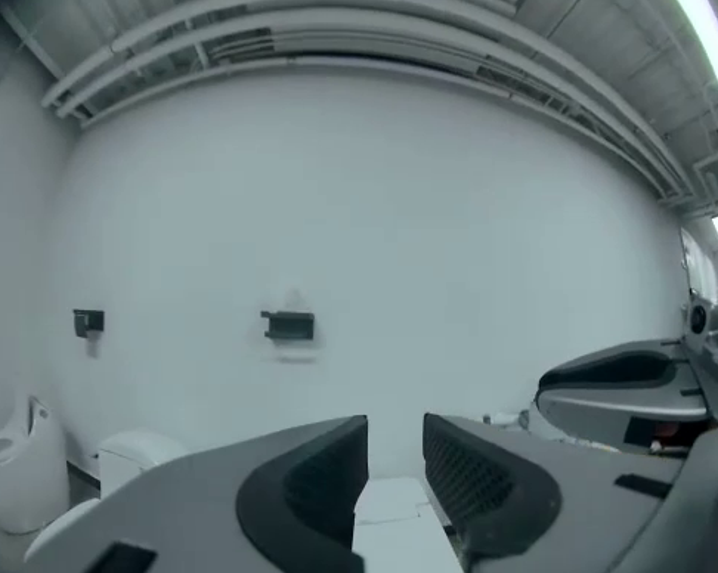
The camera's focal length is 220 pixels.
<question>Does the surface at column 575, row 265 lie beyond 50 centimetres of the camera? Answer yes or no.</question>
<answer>yes</answer>
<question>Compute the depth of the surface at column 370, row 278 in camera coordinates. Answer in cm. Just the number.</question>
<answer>88.2</answer>
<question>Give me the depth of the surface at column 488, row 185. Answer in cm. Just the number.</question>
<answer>99.0</answer>
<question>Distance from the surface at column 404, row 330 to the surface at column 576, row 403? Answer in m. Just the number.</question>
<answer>0.783</answer>
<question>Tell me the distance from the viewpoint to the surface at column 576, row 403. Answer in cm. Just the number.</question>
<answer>7.4</answer>
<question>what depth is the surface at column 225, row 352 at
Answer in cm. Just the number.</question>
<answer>82.0</answer>
